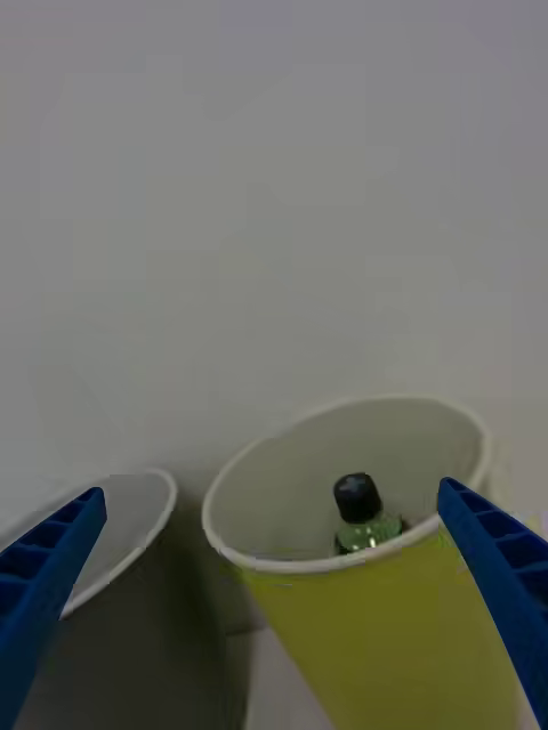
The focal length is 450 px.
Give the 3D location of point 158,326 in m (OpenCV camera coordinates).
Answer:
(-0.100, -0.035, 0.393)

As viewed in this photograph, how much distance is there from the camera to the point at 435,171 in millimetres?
328

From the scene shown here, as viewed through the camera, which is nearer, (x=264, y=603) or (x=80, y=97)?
(x=264, y=603)

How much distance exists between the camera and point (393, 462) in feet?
1.317

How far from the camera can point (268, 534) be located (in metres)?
0.393

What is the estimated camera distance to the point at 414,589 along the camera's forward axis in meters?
0.229

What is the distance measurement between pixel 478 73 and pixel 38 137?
1.075ft

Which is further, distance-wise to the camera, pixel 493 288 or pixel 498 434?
pixel 498 434

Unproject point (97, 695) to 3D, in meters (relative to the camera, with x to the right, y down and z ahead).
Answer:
(-0.111, 0.209, 0.281)

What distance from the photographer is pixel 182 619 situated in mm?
334

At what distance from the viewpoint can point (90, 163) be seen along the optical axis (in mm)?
348

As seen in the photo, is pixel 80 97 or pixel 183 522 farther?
pixel 183 522

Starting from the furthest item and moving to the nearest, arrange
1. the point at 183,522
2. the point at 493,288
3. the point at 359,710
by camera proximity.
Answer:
the point at 183,522 → the point at 493,288 → the point at 359,710

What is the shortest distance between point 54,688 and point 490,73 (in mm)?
486

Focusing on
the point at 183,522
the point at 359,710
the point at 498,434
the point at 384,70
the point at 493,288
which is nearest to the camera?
the point at 359,710

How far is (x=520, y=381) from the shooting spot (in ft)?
1.258

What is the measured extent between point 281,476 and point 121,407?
165mm

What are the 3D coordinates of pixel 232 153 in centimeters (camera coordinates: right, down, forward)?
(-3.0, -16.0, 33.6)

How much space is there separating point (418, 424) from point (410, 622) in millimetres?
176

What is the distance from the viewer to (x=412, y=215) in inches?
13.41

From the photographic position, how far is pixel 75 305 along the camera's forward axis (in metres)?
0.392

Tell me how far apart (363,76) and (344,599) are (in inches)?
13.17

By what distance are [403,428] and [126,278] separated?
27.1cm
